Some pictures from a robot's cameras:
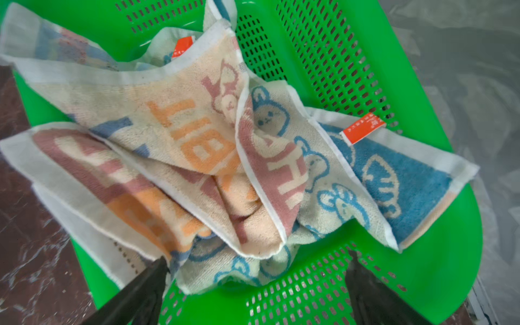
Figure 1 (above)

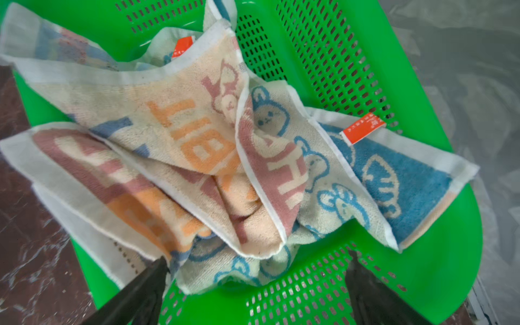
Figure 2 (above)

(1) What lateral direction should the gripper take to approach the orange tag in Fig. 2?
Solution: right
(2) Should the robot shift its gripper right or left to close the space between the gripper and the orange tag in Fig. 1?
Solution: right
